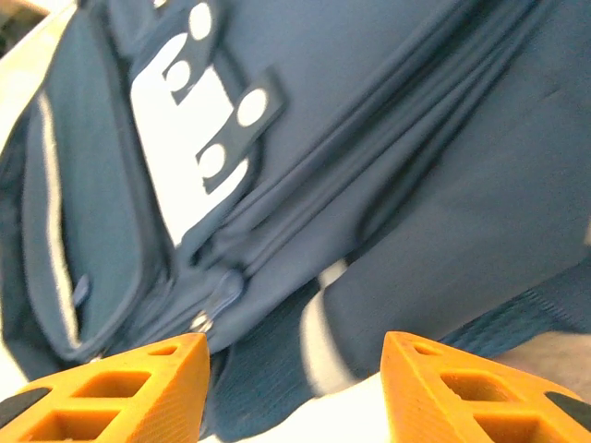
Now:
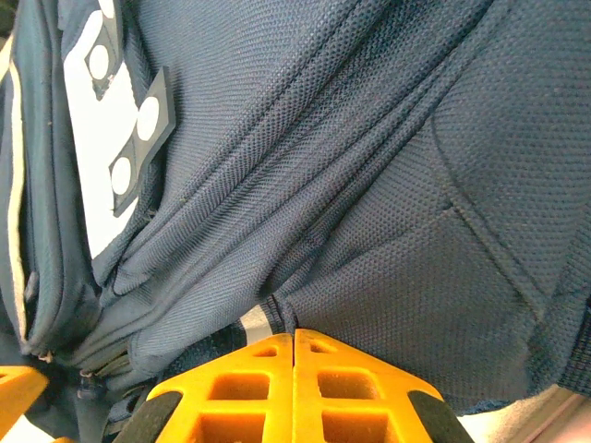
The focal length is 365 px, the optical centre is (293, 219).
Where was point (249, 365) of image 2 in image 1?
moved
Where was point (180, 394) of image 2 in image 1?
on the gripper
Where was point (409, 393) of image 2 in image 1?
on the gripper
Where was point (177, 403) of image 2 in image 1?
on the gripper
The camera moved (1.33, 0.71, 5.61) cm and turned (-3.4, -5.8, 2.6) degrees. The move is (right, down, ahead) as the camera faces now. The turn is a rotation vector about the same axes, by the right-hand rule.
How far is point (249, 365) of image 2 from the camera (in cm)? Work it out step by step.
In image 1: it moved, so can't triangulate
Estimated depth ~ 7.3 cm
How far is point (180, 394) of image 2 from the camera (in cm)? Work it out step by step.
In image 1: it moves with the camera, so can't triangulate
Estimated depth ~ 6.3 cm
